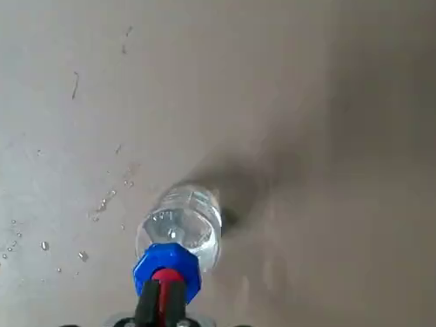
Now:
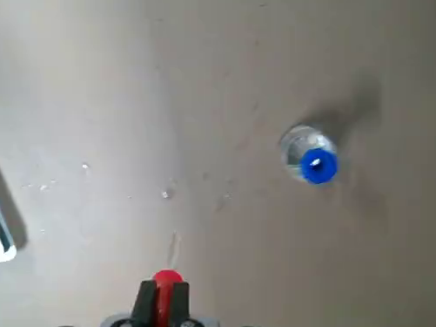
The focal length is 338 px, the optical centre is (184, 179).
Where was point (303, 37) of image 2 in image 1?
[194, 49]
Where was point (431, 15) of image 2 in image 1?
[389, 36]
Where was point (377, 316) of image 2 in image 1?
out of view
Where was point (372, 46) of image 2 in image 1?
[299, 74]
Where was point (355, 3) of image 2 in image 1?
[275, 4]
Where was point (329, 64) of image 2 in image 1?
[233, 94]
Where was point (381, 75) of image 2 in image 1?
[313, 120]
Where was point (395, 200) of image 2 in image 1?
[329, 313]
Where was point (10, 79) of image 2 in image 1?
out of view
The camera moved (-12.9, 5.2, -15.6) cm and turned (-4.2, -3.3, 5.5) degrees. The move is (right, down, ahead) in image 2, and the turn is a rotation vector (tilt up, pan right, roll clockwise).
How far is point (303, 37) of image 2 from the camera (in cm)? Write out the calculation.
In image 1: (194, 49)
Lens distortion: small
Without the rotation = (194, 49) rotated by (4.2, 3.3, -5.5) degrees = (200, 18)
Disparity in x = 200 − 303 = -103 px
Pixels from centre = 200 − 184 = 16 px
Depth = (focal length × move right − pixels from centre × move ahead) / disparity = (338 × (-12.9) − 16 × (-15.6)) / (-103) = (-4360.2 − (-249.6)) / (-103) = -4110.6 / (-103) = 39.9 cm
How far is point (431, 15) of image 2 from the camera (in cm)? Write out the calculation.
In image 1: (389, 36)
Lens distortion: small
Without the rotation = (389, 36) rotated by (4.2, 3.3, -5.5) degrees = (408, -22)
Disparity in y = -22 − 15 = -37 px
Pixels from centre = -22 − 179 = -201 px
Depth = (focal length × move down − pixels from centre × move ahead) / disparity = (338 × 5.2 − (-201) × (-15.6)) / (-37) = (1757.6 − 3135.6) / (-37) = -1378 / (-37) = 37.2 cm
